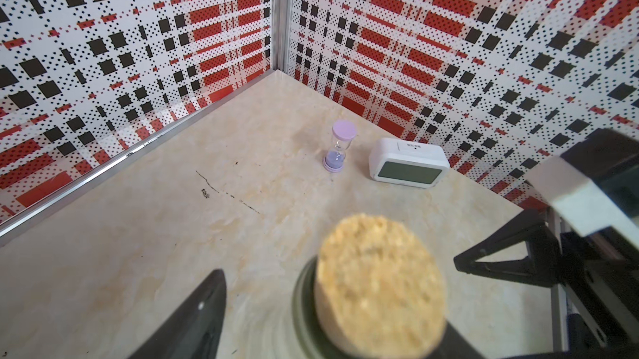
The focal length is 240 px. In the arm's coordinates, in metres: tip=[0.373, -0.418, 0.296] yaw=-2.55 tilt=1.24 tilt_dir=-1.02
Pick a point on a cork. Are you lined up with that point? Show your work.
Cork: pixel (379, 282)
Where the gripper would land if it went straight down: (282, 356)
Error right in the picture ≈ 0.009 m
Error up in the picture ≈ -0.016 m, ignoring height (the point only appears above the landing spot because of the viewpoint)
Picture right, in the arm's axes = (cos(yaw), sin(yaw)) = (cos(-2.55), sin(-2.55)) = (-0.830, -0.558)
Picture up, in the arm's axes = (-sin(yaw), cos(yaw)) = (0.558, -0.830)
Move = error right · picture right + error up · picture up = 0.009 · (-0.830, -0.558) + (-0.016) · (0.558, -0.830) = (-0.016, 0.008) m
Target = tip + move = (0.373, -0.418) + (-0.016, 0.008) = (0.357, -0.410) m
Length of the move = √((-0.016)² + 0.008²) = 0.018 m
Lined up (within 0.02 m)? 0.018 < 0.02, so yes
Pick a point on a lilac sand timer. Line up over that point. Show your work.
Lilac sand timer: pixel (344, 131)
Where the gripper would land if it went straight down: (282, 356)
Error right in the picture ≈ 0.089 m
Error up in the picture ≈ 0.281 m
Picture right, in the arm's axes = (cos(yaw), sin(yaw)) = (cos(-2.55), sin(-2.55)) = (-0.830, -0.558)
Picture up, in the arm's axes = (-sin(yaw), cos(yaw)) = (0.558, -0.830)
Move = error right · picture right + error up · picture up = 0.089 · (-0.830, -0.558) + 0.281 · (0.558, -0.830) = (0.083, -0.283) m
Target = tip + move = (0.373, -0.418) + (0.083, -0.283) = (0.456, -0.701) m
Length of the move = √(0.083² + (-0.283)²) = 0.295 m
Lined up to begin with (within 0.02 m)? 0.295 ≥ 0.02, so no
